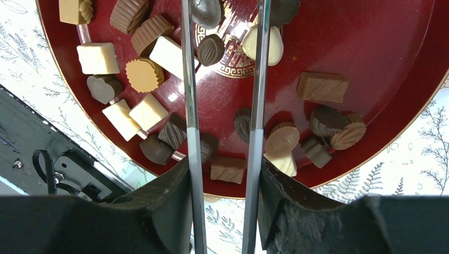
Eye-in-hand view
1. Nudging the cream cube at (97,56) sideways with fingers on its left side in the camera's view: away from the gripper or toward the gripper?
toward the gripper
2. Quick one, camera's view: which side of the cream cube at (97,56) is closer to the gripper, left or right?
right
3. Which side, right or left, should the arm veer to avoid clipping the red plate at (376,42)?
left
